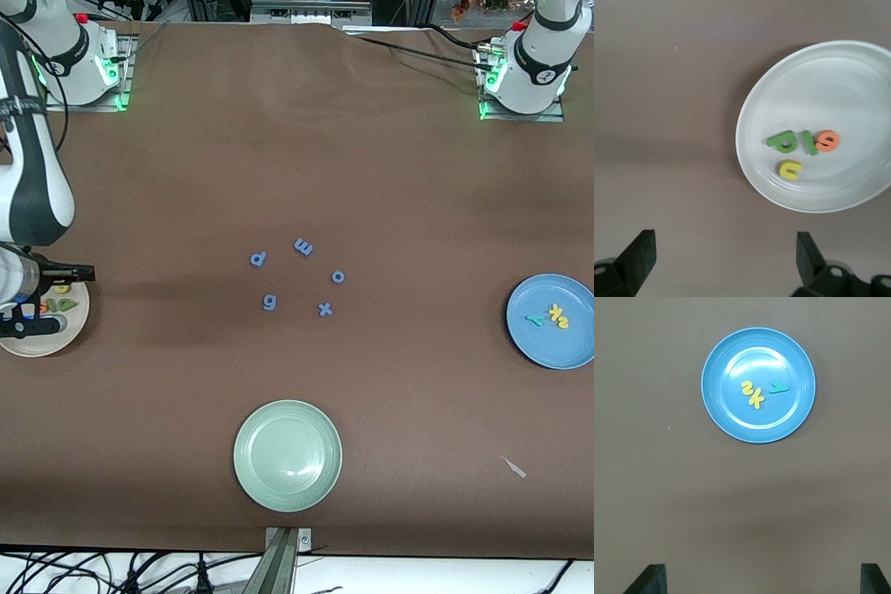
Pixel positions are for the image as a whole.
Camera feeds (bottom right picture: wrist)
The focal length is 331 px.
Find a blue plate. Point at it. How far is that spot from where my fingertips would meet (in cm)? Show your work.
Where the fingertips would meet: pixel (764, 570), depth ≈ 16.4 cm
Blue plate: pixel (757, 421), depth ≈ 59.8 cm
Ahead = object depth - fingertip depth = 59.8 - 16.4 = 43.4 cm
Right of the fingertips ≈ -4.0 cm
Down from the fingertips ≈ -10.7 cm
Straight-line distance = sqrt(ahead^2 + right^2 + down^2) = sqrt(43.4^2 + (-4.0)^2 + (-10.7)^2) = 44.9 cm
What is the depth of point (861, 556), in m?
0.656
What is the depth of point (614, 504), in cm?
62.0
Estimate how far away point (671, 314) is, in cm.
57.1
